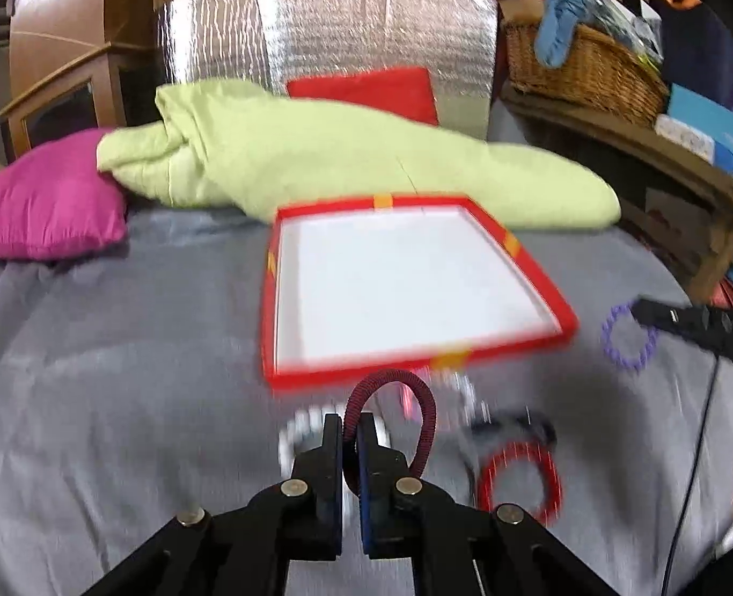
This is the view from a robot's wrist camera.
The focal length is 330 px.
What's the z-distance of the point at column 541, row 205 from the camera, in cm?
44.9
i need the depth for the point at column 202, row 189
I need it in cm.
39.6
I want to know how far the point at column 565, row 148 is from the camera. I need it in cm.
94.5
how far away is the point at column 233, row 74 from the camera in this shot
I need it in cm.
74.8
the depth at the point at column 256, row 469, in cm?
17.5
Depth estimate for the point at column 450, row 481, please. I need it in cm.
17.3
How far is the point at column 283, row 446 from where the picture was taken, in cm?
18.6
